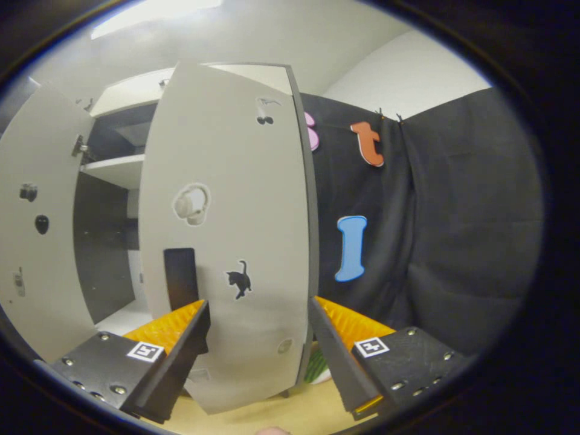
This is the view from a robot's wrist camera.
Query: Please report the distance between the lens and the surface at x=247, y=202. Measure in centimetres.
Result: 25.4 cm.
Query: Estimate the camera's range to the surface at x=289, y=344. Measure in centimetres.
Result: 30.3 cm.
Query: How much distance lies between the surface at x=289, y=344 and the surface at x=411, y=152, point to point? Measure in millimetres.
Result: 1242 mm.
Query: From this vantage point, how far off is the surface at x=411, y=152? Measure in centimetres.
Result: 97.0 cm.
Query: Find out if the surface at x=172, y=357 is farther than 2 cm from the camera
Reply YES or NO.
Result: YES.
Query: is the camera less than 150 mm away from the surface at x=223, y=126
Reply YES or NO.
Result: NO.
